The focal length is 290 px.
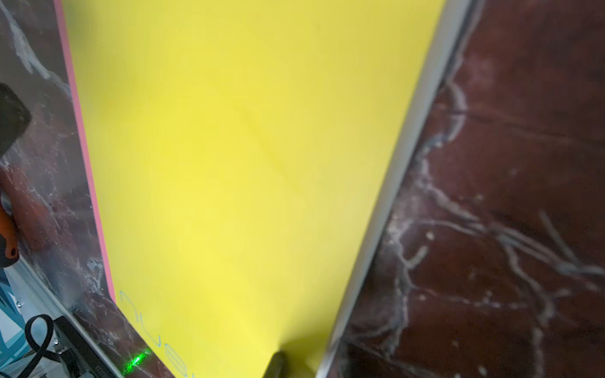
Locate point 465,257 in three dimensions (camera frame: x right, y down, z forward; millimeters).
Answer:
(36, 14, 64)

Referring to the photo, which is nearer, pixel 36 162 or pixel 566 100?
pixel 566 100

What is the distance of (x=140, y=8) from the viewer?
93mm

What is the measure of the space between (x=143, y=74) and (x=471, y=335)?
120mm

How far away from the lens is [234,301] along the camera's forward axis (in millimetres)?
115

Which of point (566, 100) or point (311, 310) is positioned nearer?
point (566, 100)

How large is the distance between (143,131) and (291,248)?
0.07 m

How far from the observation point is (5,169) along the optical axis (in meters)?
0.27

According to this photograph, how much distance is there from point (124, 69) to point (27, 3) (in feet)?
0.29

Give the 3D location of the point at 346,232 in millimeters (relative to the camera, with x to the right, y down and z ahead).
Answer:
(12, 11, 78)

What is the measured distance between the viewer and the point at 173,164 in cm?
10.7

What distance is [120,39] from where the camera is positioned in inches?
4.07

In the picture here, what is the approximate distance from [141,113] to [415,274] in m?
0.10

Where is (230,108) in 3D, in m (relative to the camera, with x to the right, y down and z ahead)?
(-0.020, -0.021, 0.083)

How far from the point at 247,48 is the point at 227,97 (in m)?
0.01

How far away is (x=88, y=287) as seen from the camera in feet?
0.77

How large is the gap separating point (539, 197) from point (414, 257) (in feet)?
0.09

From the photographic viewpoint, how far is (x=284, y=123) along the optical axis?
0.08m

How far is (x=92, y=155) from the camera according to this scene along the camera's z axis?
0.500 feet

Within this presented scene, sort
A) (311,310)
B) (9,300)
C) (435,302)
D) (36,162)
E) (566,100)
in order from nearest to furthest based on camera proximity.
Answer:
(566,100) < (435,302) < (311,310) < (36,162) < (9,300)

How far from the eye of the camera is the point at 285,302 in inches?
3.88

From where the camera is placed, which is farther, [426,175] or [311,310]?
[311,310]

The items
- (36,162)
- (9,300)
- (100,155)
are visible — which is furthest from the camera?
(9,300)
